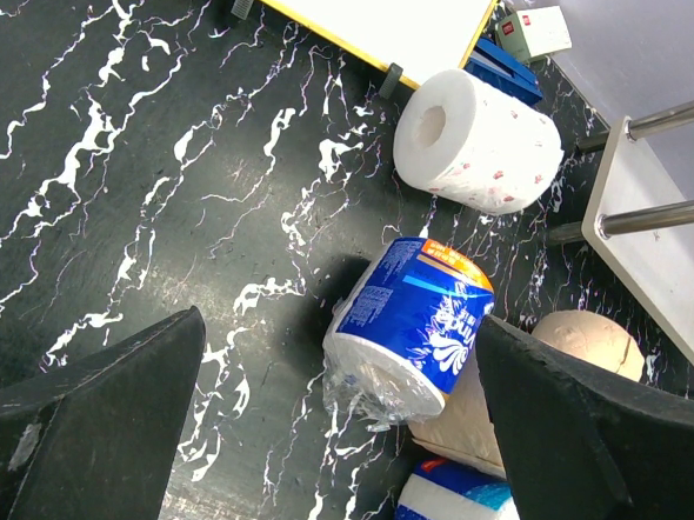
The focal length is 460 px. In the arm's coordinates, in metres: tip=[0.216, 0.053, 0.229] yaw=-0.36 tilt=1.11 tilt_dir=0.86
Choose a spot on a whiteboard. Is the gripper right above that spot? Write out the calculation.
Whiteboard: at (416, 24)
Going straight down, the gripper lands at: (169, 323)
Gap right in the image ~ 0.188 m
Gap up in the image ~ 0.270 m
Image right, in the arm's axes = (cos(yaw), sin(yaw)) = (cos(-0.36), sin(-0.36)) = (0.936, -0.352)
Image up, in the arm's axes = (-sin(yaw), cos(yaw)) = (0.352, 0.936)
Move = gap right * image right + gap up * image up = 0.188 * (0.936, -0.352) + 0.270 * (0.352, 0.936) = (0.271, 0.187) m
New position = tip + move = (0.216, 0.053) + (0.271, 0.187) = (0.487, 0.240) m
Distance to move = sqrt(0.271**2 + 0.187**2) = 0.329 m
Lined up (within 0.02 m)? 0.329 >= 0.02, so no
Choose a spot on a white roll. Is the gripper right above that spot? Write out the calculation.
White roll: at (472, 147)
Going straight down, the gripper lands at: (169, 323)
Gap right in the image ~ 0.207 m
Gap up in the image ~ 0.143 m
Image right, in the arm's axes = (cos(yaw), sin(yaw)) = (cos(-0.36), sin(-0.36)) = (0.936, -0.352)
Image up, in the arm's axes = (-sin(yaw), cos(yaw)) = (0.352, 0.936)
Move = gap right * image right + gap up * image up = 0.207 * (0.936, -0.352) + 0.143 * (0.352, 0.936) = (0.244, 0.061) m
New position = tip + move = (0.216, 0.053) + (0.244, 0.061) = (0.460, 0.114) m
Distance to move = sqrt(0.244**2 + 0.061**2) = 0.252 m
Lined up (within 0.02 m)? 0.252 >= 0.02, so no
